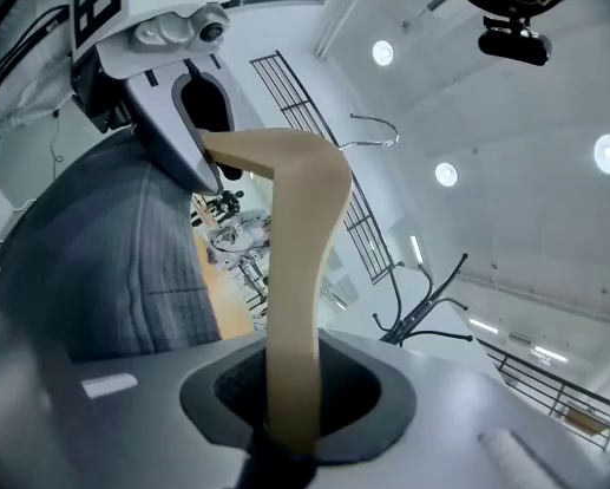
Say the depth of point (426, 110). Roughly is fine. 3.0 metres
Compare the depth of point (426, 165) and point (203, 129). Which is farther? point (426, 165)
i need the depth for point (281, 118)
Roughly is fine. 3.9 metres
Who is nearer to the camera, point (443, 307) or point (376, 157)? point (443, 307)
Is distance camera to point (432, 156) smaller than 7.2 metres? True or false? true
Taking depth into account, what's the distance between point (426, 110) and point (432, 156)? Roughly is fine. 1.1 metres
